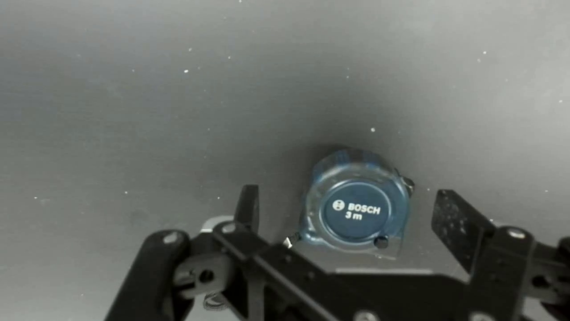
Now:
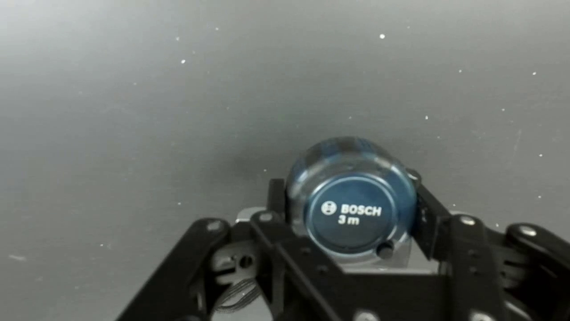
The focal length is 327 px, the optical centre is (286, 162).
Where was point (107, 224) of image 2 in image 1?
[50, 181]
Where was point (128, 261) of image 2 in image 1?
[55, 224]
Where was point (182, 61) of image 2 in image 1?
[184, 70]
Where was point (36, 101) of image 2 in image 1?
[32, 44]
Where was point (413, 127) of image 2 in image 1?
hidden
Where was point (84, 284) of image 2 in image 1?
[3, 226]
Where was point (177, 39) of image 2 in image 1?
[188, 49]
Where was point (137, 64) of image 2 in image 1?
[142, 54]
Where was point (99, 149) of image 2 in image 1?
[72, 112]
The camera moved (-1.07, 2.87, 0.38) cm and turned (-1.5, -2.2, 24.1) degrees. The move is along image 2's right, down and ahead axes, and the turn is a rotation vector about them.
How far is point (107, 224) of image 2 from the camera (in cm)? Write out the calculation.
Same point in image 1: (50, 181)
Lens distortion: small
With the camera's turn undone = (50, 181) rotated by (1.5, 2.2, -24.1) degrees = (95, 262)
Parallax in y = 262 − 224 = 38 px
Pixels from centre = 262 − 162 = 100 px
Depth = (focal length × move down − pixels from centre × move ahead) / parallax = (327 × 2.87 − 100 × 0.38) / 38 = (938.49 − 38) / 38 = 900.49 / 38 = 23.7 cm
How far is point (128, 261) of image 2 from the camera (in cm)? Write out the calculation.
Same point in image 1: (55, 224)
Lens distortion: small
With the camera's turn undone = (55, 224) rotated by (1.5, 2.2, -24.1) degrees = (117, 297)
Parallax in y = 297 − 261 = 36 px
Pixels from centre = 297 − 162 = 135 px
Depth = (focal length × move down − pixels from centre × move ahead) / parallax = (327 × 2.87 − 135 × 0.38) / 36 = (938.49 − 51.3) / 36 = 887.19 / 36 = 24.6 cm
